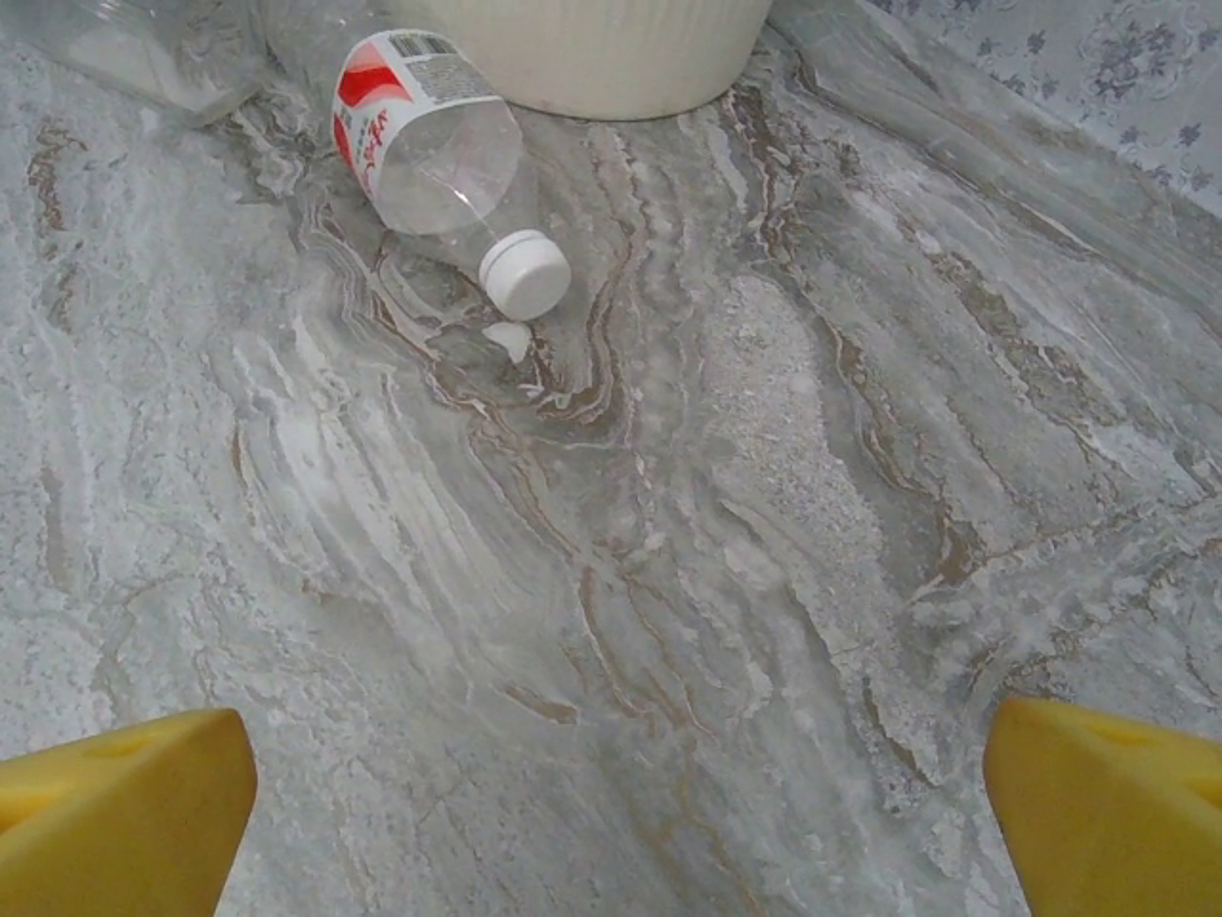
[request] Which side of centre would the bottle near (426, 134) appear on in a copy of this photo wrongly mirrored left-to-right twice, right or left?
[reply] left
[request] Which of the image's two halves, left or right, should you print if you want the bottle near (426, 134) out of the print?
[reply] right
